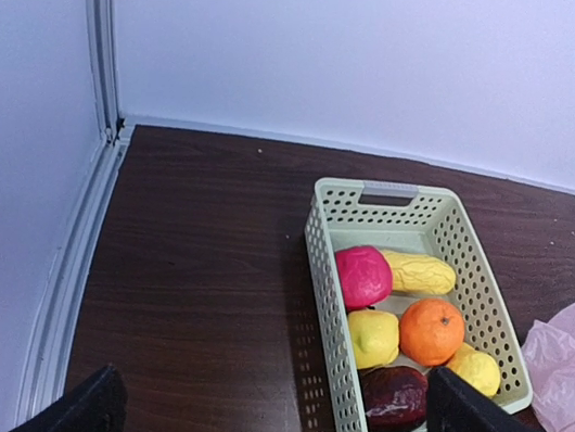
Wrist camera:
What planar nudge makes the fingers point straight at the dark red fruit at (394, 392)?
It needs 4.2 inches to the right and 7.3 inches down.
Work out how far the dark red fruit at (394, 392) is from the camera's viewpoint.
Close to 11.2 inches.
Robot, how far are your fingertips from the elongated yellow fruit at (418, 272)?
roughly 14.0 inches
By how much, and which way, is the orange fruit at (432, 325) off to the side of the gripper?
Should be 6.4 inches to the right.
How far the fingers are from the small yellow fruit at (374, 330)?
9.9 inches.
